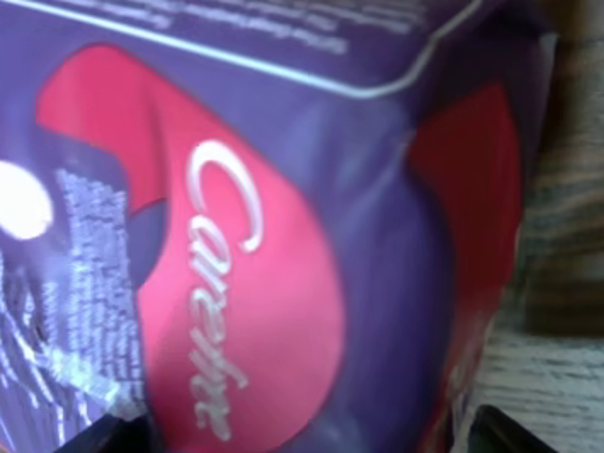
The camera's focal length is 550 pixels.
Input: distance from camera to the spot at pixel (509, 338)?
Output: 4.3 in
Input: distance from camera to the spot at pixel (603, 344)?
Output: 3.9 in
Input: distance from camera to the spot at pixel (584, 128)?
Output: 3.4 in
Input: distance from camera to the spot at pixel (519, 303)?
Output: 4.1 in
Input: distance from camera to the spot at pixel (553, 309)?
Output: 4.0 in
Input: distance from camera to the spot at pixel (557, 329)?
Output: 4.0 in
